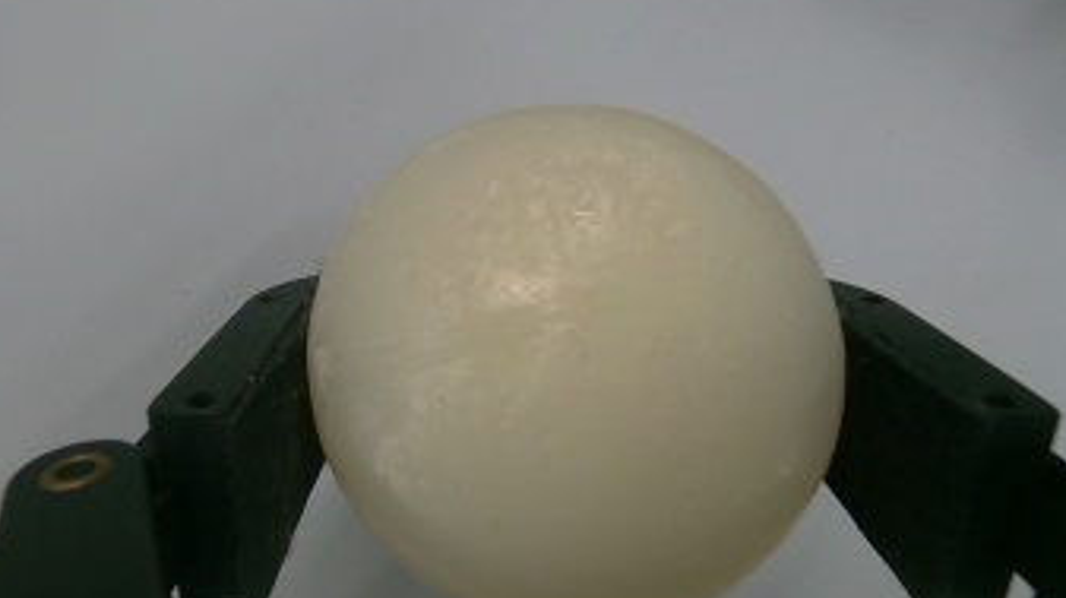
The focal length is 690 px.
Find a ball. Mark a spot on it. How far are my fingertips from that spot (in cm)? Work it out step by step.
Where the fingertips would meet: pixel (546, 327), depth: about 11.4 cm
Ball: pixel (577, 355), depth: about 6.7 cm
Ahead = object depth - fingertip depth = 6.7 - 11.4 = -4.7 cm
Right of the fingertips: about -0.1 cm
Down from the fingertips: about 0.0 cm
Straight-line distance = sqrt(ahead^2 + right^2 + down^2) = sqrt((-4.7)^2 + (-0.1)^2 + 0.0^2) = 4.7 cm
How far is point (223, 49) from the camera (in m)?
0.175
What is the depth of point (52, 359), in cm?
14.1
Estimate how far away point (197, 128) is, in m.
0.165
